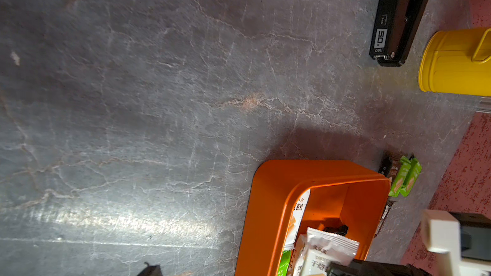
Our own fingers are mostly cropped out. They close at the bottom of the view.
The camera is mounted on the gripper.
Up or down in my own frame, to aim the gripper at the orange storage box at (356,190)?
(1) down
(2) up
(1) down

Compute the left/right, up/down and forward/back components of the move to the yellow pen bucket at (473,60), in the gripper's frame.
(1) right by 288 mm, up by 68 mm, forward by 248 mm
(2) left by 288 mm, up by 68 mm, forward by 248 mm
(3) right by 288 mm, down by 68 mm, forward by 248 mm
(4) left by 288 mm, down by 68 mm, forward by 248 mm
(1) right by 288 mm, up by 68 mm, forward by 248 mm

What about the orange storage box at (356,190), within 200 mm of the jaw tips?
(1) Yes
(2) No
(2) No

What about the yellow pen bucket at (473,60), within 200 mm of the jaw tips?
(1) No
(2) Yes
(1) No

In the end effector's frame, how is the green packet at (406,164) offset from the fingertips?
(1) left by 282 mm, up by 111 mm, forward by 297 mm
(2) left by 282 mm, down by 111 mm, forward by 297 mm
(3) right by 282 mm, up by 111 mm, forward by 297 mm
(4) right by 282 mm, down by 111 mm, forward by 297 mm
(4) right by 282 mm, down by 111 mm, forward by 297 mm

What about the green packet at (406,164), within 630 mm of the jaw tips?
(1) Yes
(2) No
(1) Yes

